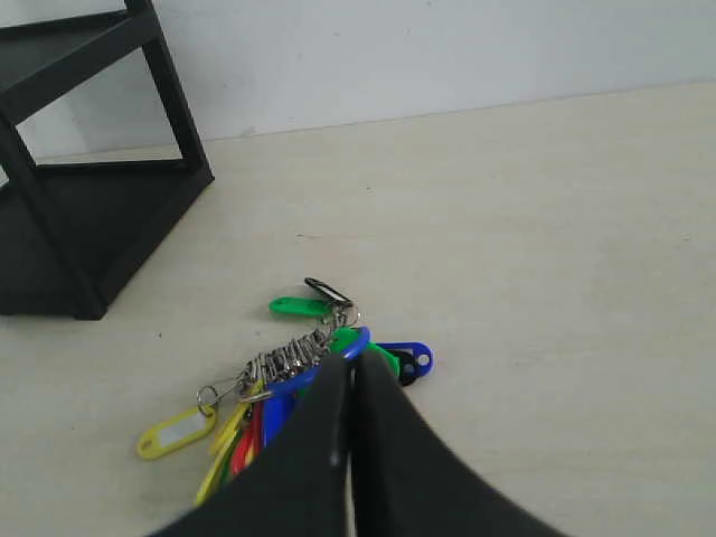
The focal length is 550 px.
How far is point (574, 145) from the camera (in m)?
0.552
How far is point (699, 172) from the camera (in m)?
0.478
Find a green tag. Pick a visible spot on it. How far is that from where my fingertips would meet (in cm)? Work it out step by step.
Where the fingertips would meet: pixel (353, 392), depth: about 12.0 cm
Green tag: pixel (286, 304), depth: about 41.1 cm
Ahead = object depth - fingertip depth = 41.1 - 12.0 = 29.1 cm
Right of the fingertips: about -5.1 cm
Down from the fingertips: about 1.2 cm
Total distance = sqrt(ahead^2 + right^2 + down^2) = sqrt(29.1^2 + (-5.1)^2 + 1.2^2) = 29.6 cm
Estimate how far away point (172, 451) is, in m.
0.328
